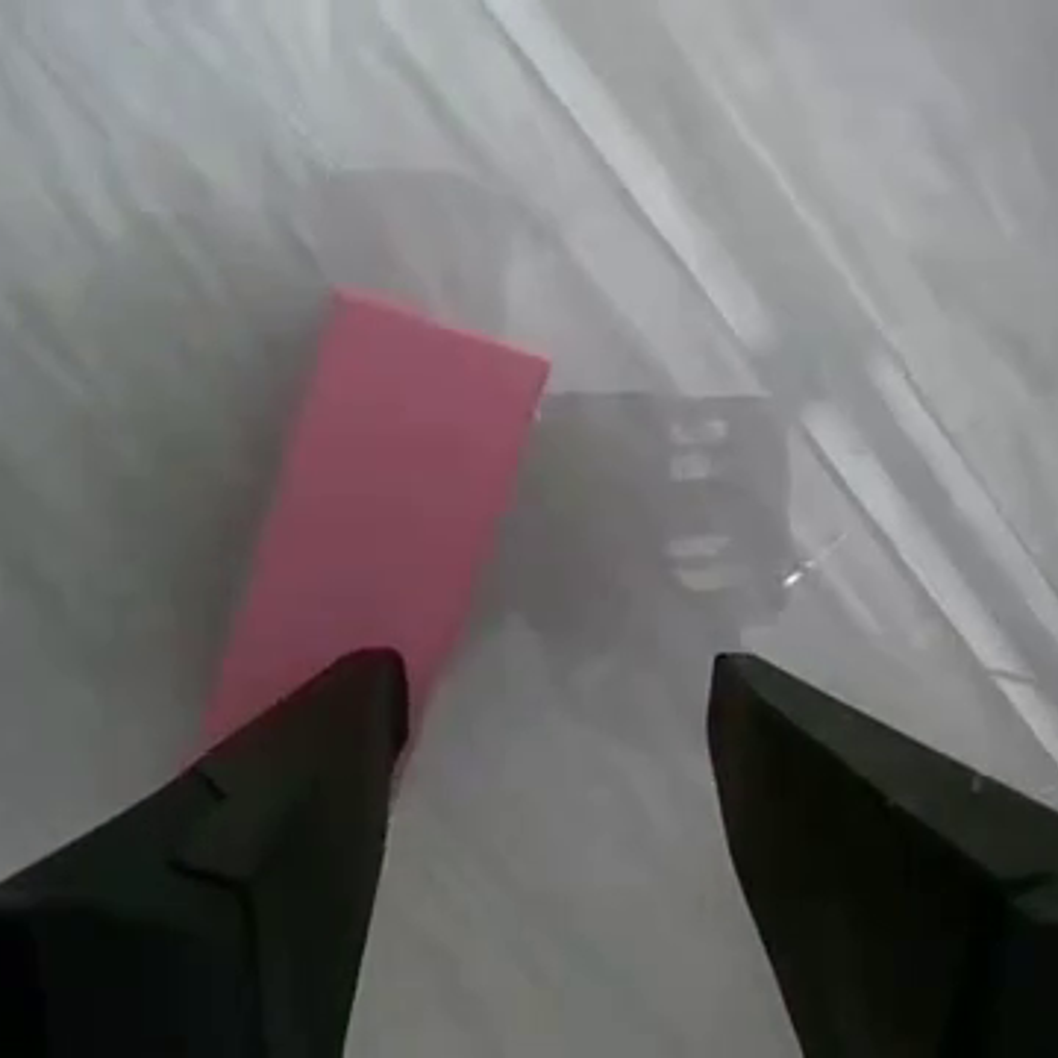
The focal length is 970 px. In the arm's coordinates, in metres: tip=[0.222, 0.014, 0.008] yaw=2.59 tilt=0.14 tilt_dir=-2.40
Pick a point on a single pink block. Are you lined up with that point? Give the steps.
Single pink block: at (383, 515)
Spot straight below the gripper: (542, 636)
Error right in the image ≈ -0.020 m
Error up in the image ≈ 0.021 m
Image right, in the arm's axes = (cos(yaw), sin(yaw)) = (cos(2.59), sin(2.59)) = (-0.852, 0.524)
Image up, in the arm's axes = (-sin(yaw), cos(yaw)) = (-0.524, -0.852)
Move = error right * image right + error up * image up = -0.020 * (-0.852, 0.524) + 0.021 * (-0.524, -0.852) = (0.006, -0.028) m
Goal = tip + move = (0.222, 0.014) + (0.006, -0.028) = (0.228, -0.014) m
Length of the move = sqrt(0.006^2 + (-0.028)^2) = 0.029 m
Lined up (within 0.02 m)? 0.029 >= 0.02, so no
